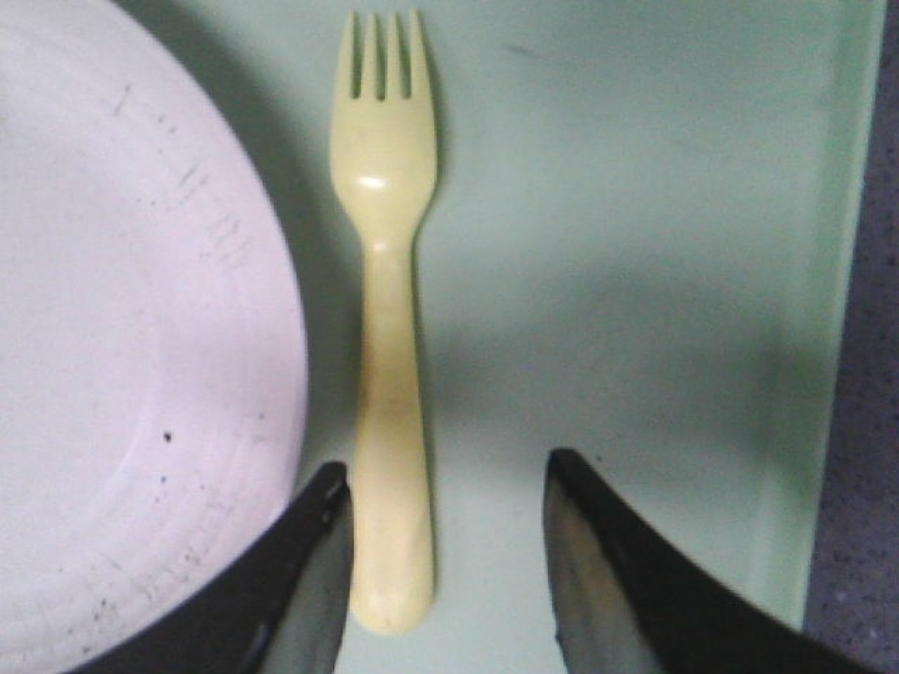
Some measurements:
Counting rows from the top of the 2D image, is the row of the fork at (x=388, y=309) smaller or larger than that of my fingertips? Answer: smaller
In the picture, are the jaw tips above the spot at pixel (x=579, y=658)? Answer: yes
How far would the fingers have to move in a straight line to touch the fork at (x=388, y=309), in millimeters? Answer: 70 mm
